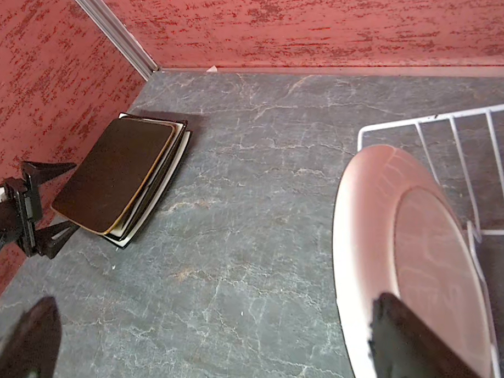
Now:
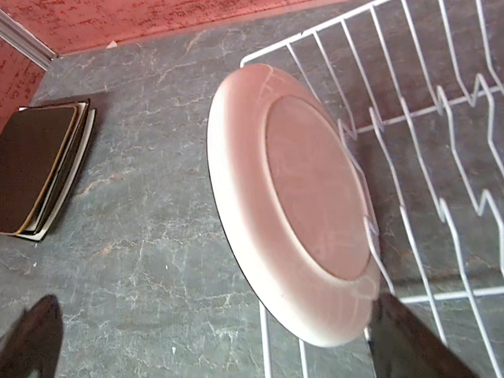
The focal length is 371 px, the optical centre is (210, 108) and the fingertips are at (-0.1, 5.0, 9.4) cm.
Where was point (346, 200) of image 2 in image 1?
[466, 310]
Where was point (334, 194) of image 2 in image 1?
[454, 300]
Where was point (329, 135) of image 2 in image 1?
[455, 237]
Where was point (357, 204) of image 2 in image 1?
[478, 319]
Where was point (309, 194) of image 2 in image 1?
[430, 294]
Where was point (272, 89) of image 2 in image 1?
[403, 177]
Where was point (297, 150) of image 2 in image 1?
[422, 247]
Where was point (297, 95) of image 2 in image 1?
[427, 188]
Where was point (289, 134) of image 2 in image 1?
[416, 229]
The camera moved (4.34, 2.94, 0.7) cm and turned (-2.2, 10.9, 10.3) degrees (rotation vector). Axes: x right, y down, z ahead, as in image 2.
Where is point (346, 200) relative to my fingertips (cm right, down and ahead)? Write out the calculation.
Same point in image 1: (466, 310)
Lens distortion: small
Without the rotation = (466, 310) rotated by (2.2, -10.9, -10.3) degrees = (396, 235)
Shift in x = 396 − 346 = 50 px
Pixels from centre = 396 − 210 = 186 px
Depth = (focal length × move right − pixels from centre × move ahead) ÷ shift = (371 × 4.34 − 186 × 0.7) ÷ 50 = (1610.14 − 130.2) ÷ 50 = 1479.94 ÷ 50 = 29.6 cm
Right of the camera ≈ 10.8 cm
Down from the camera ≈ 6.9 cm
From the fingertips = (right, down, depth) − fingertips = (10.8, 6.9, 29.6) − (-0.1, 5.0, 9.4) = (10.9, 1.9, 20.2) cm
Between the fingers? no
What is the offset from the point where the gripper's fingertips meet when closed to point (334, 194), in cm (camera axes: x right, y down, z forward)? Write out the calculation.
Same point in image 1: (454, 300)
Lens distortion: small
Without the rotation = (454, 300) rotated by (2.2, -10.9, -10.3) degrees = (385, 229)
Shift in x = 385 − 334 = 51 px
Pixels from centre = 385 − 210 = 175 px
Depth = (focal length × move right − pixels from centre × move ahead) ÷ shift = (371 × 4.34 − 175 × 0.7) ÷ 51 = (1610.14 − 122.5) ÷ 51 = 1487.64 ÷ 51 = 29.2 cm
Right of the camera ≈ 9.7 cm
Down from the camera ≈ 6.4 cm
From the fingertips = (right, down, depth) − fingertips = (9.7, 6.4, 29.2) − (-0.1, 5.0, 9.4) = (9.8, 1.4, 19.8) cm
Between the fingers? no
